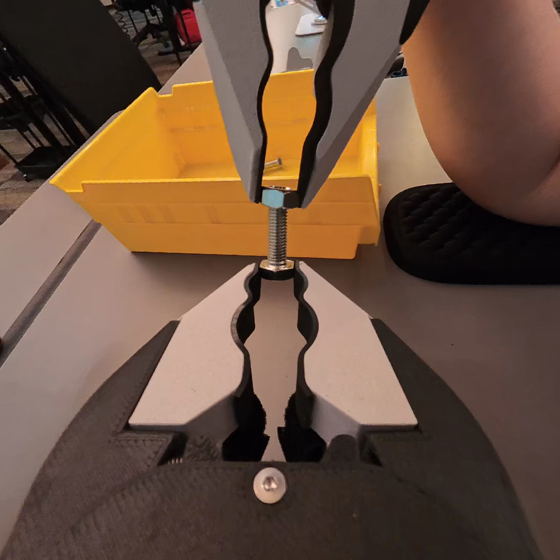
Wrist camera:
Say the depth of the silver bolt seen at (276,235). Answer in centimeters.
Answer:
Approximately 12.8 centimeters
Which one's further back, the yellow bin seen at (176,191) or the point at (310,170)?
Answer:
The yellow bin seen at (176,191)
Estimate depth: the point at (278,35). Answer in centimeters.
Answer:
Approximately 93.8 centimeters
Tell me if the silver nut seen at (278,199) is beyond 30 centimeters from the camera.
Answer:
No
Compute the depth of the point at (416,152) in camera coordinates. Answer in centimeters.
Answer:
Approximately 38.1 centimeters
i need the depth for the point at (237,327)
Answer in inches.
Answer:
Approximately 3.7 inches
